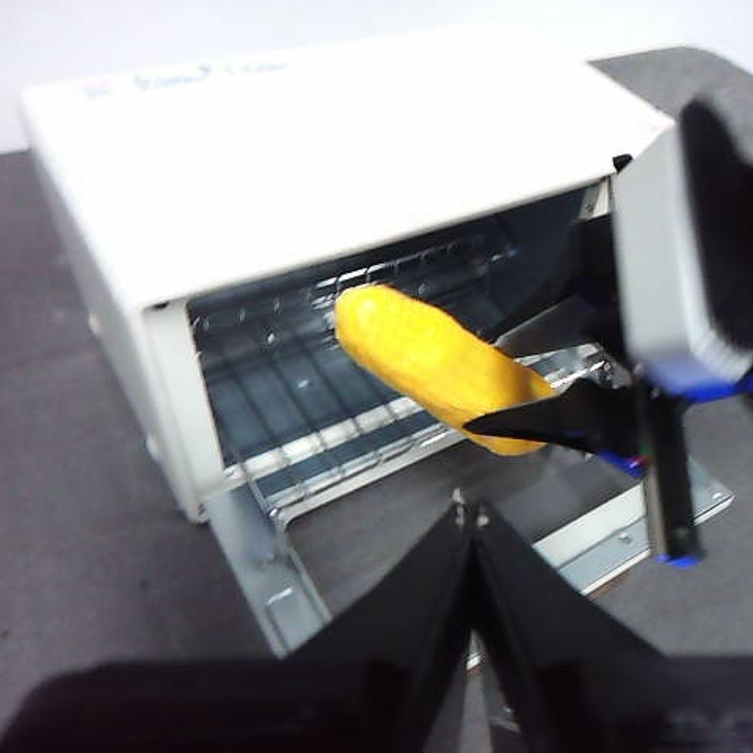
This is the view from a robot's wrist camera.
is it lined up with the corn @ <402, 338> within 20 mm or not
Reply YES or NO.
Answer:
NO
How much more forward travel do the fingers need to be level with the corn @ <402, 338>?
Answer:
0.165 m
